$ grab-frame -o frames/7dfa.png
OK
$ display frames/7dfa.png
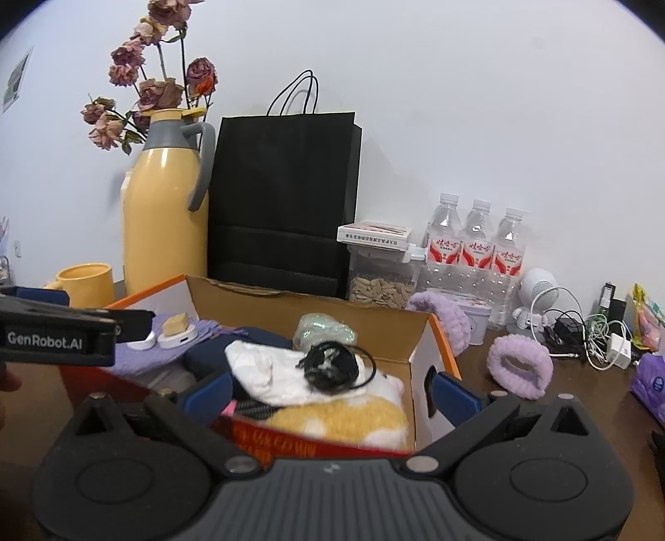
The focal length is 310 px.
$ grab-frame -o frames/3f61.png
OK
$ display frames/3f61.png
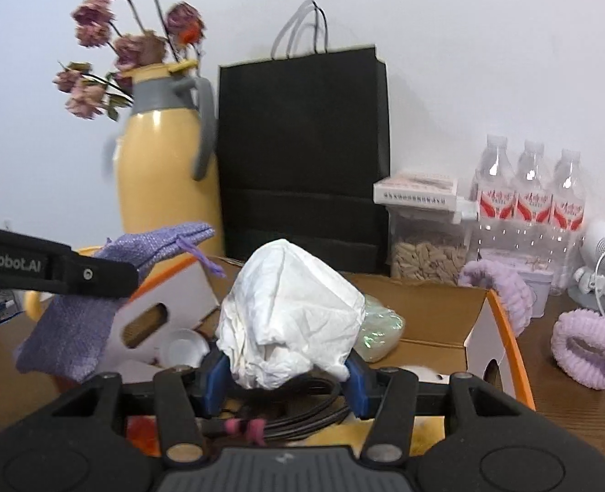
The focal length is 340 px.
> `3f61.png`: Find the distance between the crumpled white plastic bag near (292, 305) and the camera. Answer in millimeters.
about 121 millimetres
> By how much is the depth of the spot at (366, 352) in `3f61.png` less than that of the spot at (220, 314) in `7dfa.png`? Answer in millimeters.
112 millimetres
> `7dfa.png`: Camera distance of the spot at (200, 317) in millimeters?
about 397 millimetres
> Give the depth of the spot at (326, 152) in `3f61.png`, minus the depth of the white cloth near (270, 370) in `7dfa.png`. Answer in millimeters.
222 millimetres
